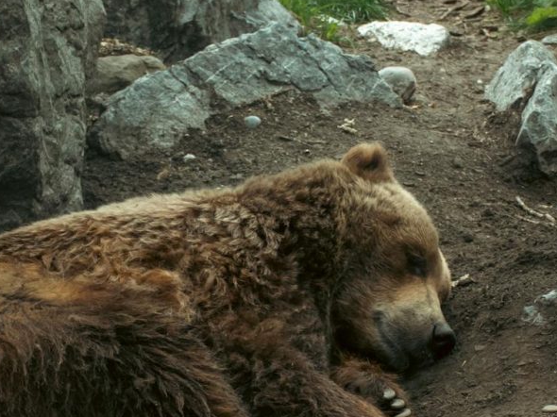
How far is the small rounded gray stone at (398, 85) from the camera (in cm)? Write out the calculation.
Edges: (381, 69), (411, 103)
True span ≈ 30.6 cm
Span in pixels = sqrt((411 - 381)^2 + (103 - 69)^2) = 45 px
Focal length ≈ 1240 px
Depth = focal length * true span / span in pixels = 1240 * 30.6 / 45 = 843.2 cm
